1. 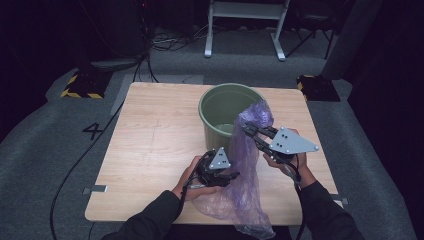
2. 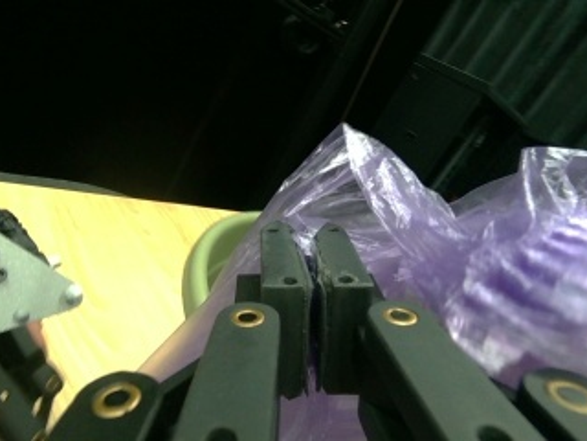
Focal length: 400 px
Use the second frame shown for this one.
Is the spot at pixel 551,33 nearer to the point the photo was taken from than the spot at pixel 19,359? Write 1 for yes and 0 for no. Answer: 0
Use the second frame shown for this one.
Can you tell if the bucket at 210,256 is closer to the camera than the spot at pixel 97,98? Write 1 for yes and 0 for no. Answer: 1
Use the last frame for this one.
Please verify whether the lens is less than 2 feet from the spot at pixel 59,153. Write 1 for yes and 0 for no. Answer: 0
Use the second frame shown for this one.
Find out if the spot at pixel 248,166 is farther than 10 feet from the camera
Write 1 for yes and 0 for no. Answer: 0
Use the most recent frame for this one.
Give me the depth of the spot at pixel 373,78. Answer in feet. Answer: 5.0
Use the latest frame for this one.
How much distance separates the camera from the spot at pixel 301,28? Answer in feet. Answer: 4.5
